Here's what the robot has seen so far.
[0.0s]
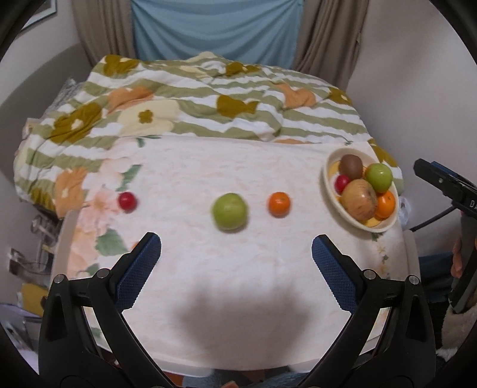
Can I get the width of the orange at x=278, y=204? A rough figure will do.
4 centimeters

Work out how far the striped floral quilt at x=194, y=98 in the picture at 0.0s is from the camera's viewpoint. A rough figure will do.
73 centimeters

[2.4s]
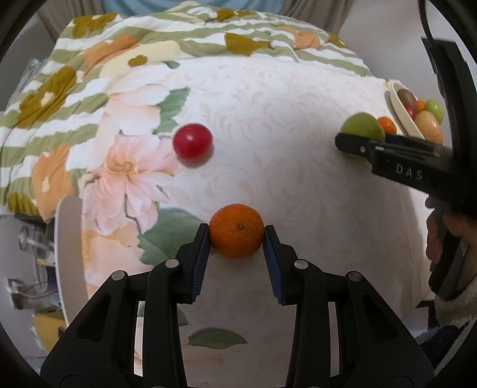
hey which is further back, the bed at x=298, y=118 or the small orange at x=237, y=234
the bed

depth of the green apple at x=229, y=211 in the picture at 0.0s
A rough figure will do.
24 centimeters

